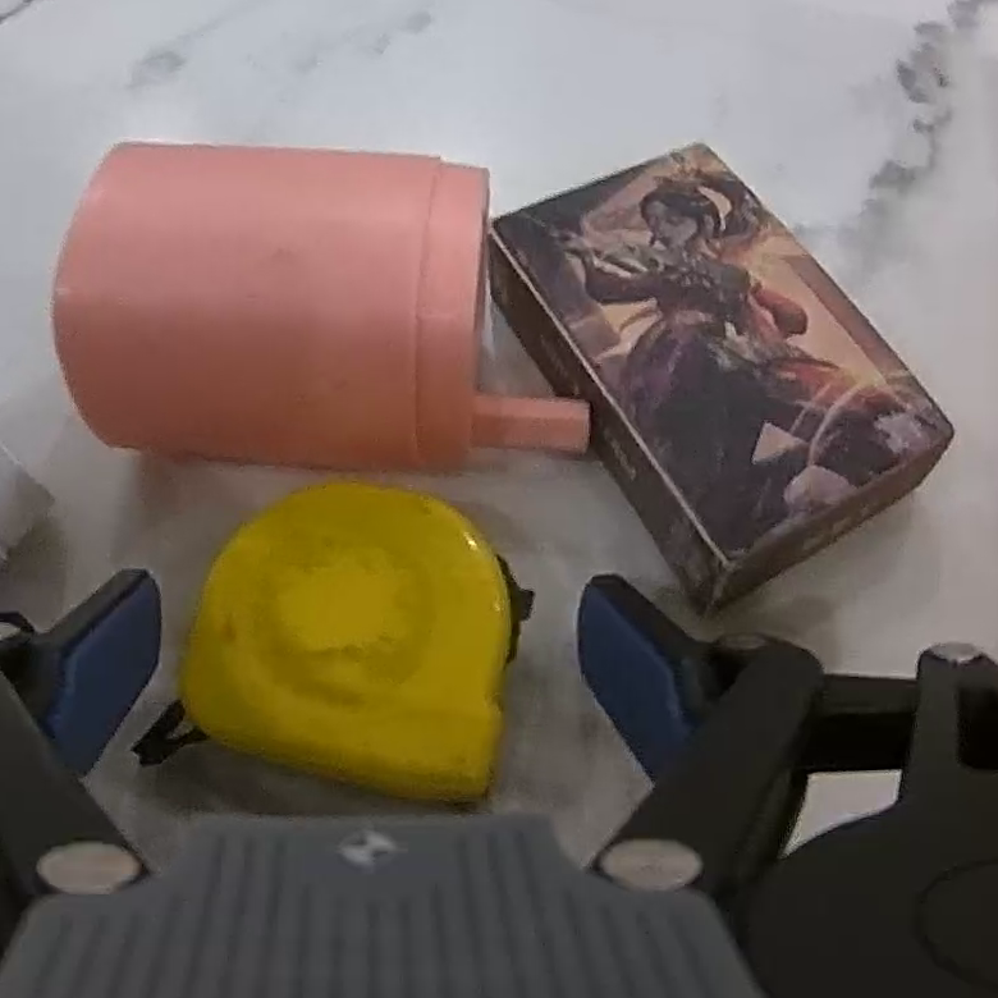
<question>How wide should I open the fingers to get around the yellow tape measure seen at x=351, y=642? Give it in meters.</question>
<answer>Somewhere near 0.051 m.</answer>
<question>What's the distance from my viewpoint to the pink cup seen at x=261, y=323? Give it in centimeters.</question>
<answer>The camera is 15.2 cm from the pink cup seen at x=261, y=323.</answer>
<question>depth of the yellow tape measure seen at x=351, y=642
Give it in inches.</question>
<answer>About 5.7 in from the camera.</answer>
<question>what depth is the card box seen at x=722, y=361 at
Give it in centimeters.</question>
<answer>The camera is 16.7 cm from the card box seen at x=722, y=361.</answer>
